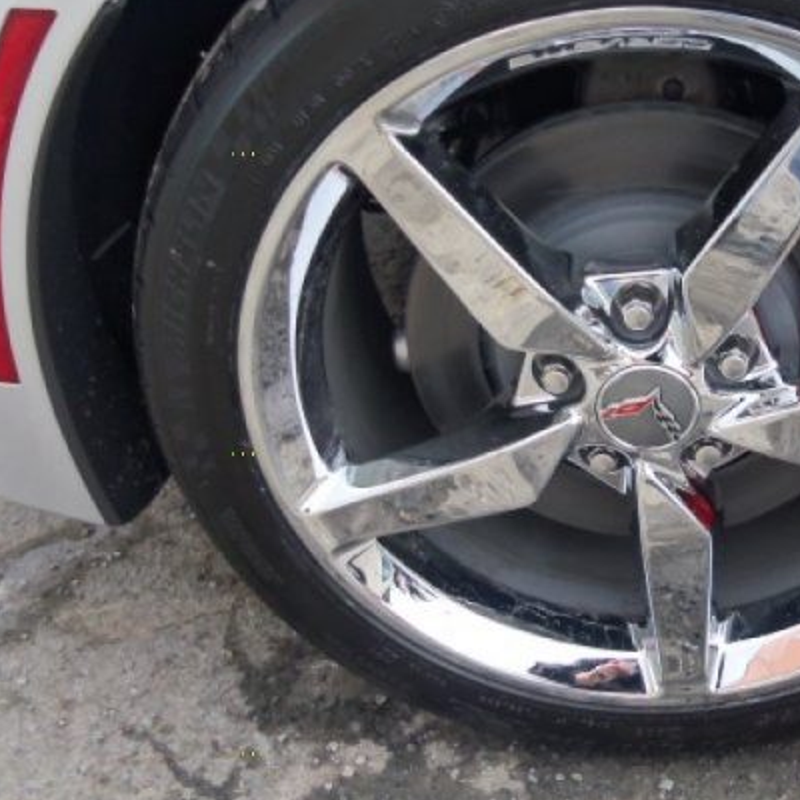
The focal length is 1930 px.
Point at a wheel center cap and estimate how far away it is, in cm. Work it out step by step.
Location: (647, 407)
Endpoints: (595, 411), (697, 405)
Span in the image = √((697 − 595)² + (411 − 405)²) = 102 px
Physical span ≈ 6.8 cm
Distance = focal length × physical span ÷ span in the image = 1930 × 6.8 ÷ 102 = 128.7 cm
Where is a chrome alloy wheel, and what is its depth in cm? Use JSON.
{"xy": [647, 375], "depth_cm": 127.8}
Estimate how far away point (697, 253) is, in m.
1.248
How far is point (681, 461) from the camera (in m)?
1.320
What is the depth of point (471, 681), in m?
1.379
